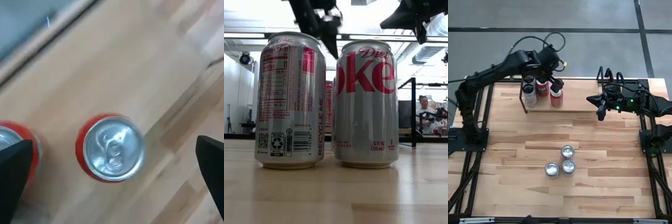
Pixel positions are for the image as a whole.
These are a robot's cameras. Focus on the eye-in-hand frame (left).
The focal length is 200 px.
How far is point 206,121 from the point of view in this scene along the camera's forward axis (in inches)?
14.94

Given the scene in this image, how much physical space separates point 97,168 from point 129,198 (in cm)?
19.9

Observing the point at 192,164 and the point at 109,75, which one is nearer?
the point at 109,75

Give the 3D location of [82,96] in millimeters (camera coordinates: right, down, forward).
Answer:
(-44, -23, 292)

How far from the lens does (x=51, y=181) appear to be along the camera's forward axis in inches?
10.57

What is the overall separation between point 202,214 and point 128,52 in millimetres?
297

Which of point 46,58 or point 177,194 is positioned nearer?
point 46,58

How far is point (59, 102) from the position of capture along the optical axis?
0.930 ft

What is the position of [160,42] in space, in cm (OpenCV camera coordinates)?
(7.5, -11.0, 32.9)

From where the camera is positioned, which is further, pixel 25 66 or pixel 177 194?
pixel 177 194

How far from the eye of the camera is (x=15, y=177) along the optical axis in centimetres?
8.1

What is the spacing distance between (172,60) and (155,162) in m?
0.169

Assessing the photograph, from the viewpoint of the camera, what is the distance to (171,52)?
13.03 inches

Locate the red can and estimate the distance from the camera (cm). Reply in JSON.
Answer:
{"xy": [112, 148], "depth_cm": 17.0}

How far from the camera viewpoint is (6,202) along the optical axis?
7.5cm

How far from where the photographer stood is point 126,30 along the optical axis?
319 millimetres

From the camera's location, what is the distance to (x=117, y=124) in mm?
174

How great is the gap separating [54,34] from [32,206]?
25.1cm
